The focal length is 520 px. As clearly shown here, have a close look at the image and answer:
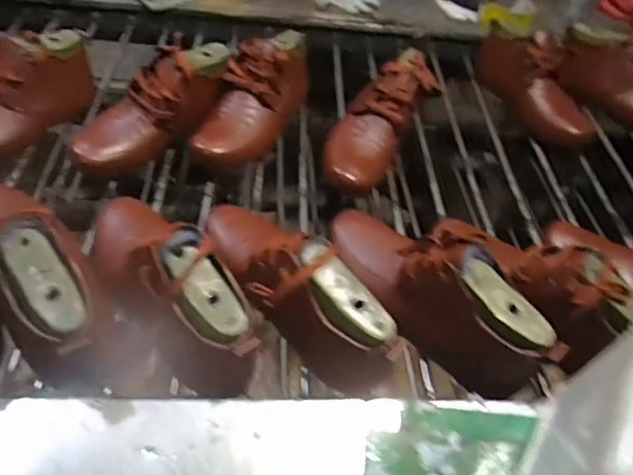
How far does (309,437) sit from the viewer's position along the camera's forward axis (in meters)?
0.458

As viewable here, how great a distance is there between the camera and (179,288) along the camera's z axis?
0.467 meters

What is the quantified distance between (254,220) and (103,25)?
0.644 metres

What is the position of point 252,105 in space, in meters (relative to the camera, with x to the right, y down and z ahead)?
(-0.094, -0.193, 0.764)

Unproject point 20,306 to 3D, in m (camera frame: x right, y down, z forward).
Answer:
(-0.254, 0.059, 0.450)

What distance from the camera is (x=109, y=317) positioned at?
540 millimetres

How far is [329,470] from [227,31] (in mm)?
846

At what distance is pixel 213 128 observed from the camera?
75.0 cm

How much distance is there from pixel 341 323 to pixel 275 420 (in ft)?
0.343

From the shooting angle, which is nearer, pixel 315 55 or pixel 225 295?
pixel 225 295

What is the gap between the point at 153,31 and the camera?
1.002 meters

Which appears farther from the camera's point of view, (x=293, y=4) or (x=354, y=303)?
(x=293, y=4)

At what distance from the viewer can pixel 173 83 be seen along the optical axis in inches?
27.59

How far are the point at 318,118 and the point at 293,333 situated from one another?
72.6cm

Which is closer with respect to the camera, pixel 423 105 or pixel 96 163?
pixel 96 163

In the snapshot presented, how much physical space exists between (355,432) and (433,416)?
7.4 cm

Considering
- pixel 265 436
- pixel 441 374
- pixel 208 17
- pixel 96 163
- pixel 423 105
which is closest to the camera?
pixel 265 436

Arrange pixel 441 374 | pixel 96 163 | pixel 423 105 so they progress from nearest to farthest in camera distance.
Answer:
pixel 441 374, pixel 96 163, pixel 423 105

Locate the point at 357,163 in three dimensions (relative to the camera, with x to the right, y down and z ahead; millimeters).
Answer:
(56, -100, 710)

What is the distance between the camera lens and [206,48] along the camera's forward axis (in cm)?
76.6

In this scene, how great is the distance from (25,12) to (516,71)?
2.978ft

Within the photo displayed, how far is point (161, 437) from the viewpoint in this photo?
451 mm

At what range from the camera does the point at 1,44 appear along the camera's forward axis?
0.703m
